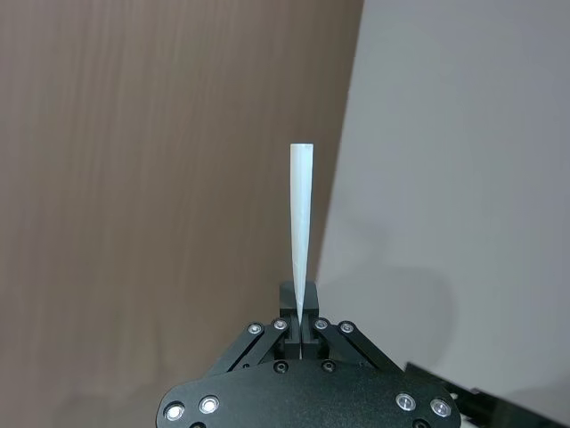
The distance of the surface at (169,189) from the surface at (528,341) is about 63.7 cm.
Between the surface at (528,341) and the surface at (169,189), the lens is nearest to the surface at (169,189).
The camera sees the surface at (440,240) at a depth of 67.9 cm.
Seen from the camera, the surface at (282,144) lies at a depth of 60.6 cm.
Between the surface at (99,351) and the surface at (287,225), the nearer to the camera turns out to be the surface at (99,351).
The estimated distance from the surface at (549,37) to the surface at (99,351) is 79.4 cm.
The surface at (287,225) and the surface at (282,144) sit about 15.7 cm from each other.
The range from the camera to the surface at (549,37) is 56.7 cm.
